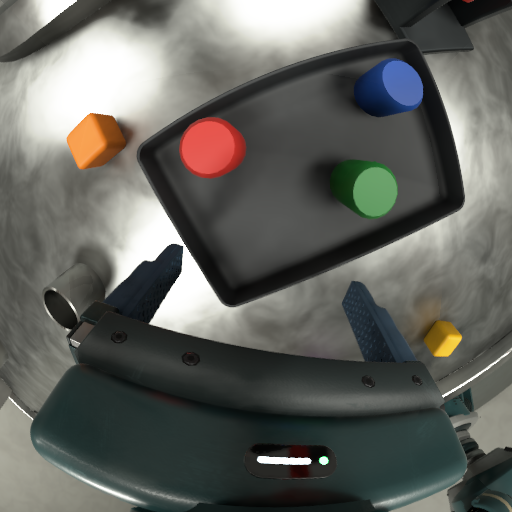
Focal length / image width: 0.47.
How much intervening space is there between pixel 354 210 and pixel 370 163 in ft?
0.100

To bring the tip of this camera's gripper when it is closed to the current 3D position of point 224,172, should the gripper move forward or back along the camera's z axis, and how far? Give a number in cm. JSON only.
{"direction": "back", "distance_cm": 2.4}

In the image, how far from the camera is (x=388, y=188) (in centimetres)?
12.4

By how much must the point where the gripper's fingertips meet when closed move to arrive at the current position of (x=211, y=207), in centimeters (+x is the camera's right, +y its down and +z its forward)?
(-4.1, -5.0, 2.5)

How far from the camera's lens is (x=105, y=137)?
130 millimetres

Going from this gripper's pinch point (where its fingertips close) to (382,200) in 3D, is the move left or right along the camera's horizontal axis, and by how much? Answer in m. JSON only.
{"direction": "right", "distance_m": 0.068}

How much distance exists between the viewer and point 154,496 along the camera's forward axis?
0.023 m

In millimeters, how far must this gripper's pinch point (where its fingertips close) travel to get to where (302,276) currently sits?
34

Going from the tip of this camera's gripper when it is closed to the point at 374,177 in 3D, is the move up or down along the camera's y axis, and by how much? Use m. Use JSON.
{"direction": "up", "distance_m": 0.059}

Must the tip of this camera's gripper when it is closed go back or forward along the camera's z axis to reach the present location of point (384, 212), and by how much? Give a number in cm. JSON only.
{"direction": "back", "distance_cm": 2.2}

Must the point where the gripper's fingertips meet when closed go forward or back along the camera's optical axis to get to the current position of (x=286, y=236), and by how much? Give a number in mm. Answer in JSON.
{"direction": "forward", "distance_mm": 32}

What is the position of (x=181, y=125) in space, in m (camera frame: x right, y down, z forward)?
(-0.050, -0.087, 0.138)

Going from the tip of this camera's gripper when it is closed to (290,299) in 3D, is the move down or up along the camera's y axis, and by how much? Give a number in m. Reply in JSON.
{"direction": "down", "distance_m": 0.026}

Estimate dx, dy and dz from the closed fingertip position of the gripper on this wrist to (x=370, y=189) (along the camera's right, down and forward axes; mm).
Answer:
(59, -52, -27)

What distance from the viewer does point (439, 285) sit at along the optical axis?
7.95 inches

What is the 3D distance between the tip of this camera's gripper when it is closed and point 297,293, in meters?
0.067

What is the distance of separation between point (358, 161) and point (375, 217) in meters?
0.037

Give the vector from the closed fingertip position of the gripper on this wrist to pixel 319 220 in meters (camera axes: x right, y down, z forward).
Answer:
(0.041, -0.041, 0.026)

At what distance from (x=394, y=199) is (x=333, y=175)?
0.048m

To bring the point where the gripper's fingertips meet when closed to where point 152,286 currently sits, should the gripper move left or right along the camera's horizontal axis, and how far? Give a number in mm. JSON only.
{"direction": "left", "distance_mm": 55}
